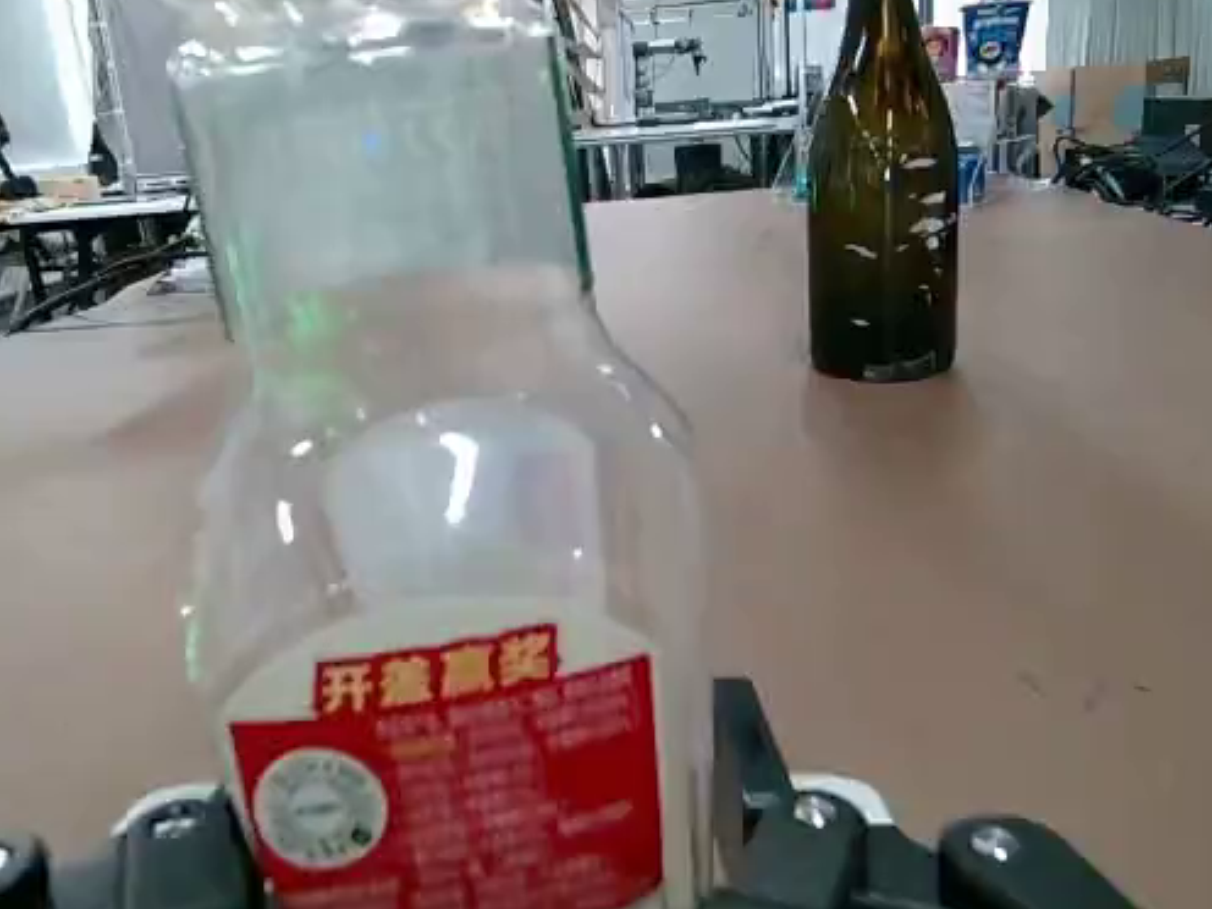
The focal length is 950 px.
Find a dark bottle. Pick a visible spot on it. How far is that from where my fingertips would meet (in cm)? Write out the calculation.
Where the fingertips would meet: at (528, 704), depth ≈ 15.6 cm
Dark bottle: at (883, 147), depth ≈ 52.2 cm
Ahead = object depth - fingertip depth = 52.2 - 15.6 = 36.6 cm
Right of the fingertips ≈ 17.6 cm
Down from the fingertips ≈ -17.9 cm
Straight-line distance = √(ahead² + right² + down²) = √(36.6² + 17.6² + (-17.9)²) = 44.4 cm
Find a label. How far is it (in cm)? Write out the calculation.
Location: (465, 795)
Opposite edges: (252, 826), (655, 760)
Size in the image = √((655 - 252)² + (826 - 760)²) = 408 px
Physical size ≈ 4.0 cm
Distance from the camera = focal length × physical size / size in the image = 950 × 4.0 / 408 = 9.3 cm
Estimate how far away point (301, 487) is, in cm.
9.0
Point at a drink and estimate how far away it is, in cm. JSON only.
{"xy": [448, 673], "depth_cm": 8.8}
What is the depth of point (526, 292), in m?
0.093
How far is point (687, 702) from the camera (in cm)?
9.9
